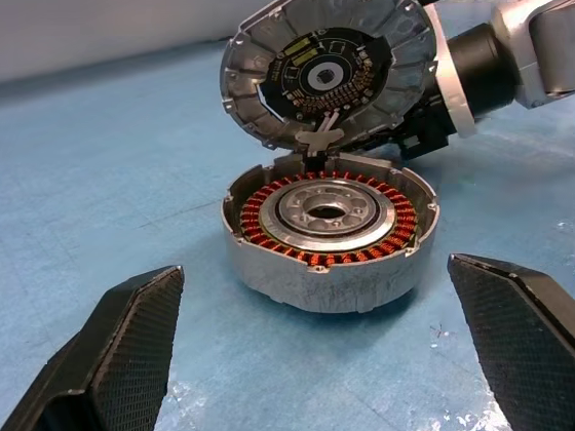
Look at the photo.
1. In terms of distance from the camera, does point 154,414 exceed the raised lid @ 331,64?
No.
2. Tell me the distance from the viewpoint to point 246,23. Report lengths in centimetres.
16.5
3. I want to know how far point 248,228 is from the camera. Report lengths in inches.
6.9
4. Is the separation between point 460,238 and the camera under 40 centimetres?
Yes.
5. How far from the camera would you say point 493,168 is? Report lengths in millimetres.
265
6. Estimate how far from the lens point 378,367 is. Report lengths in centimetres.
15.0
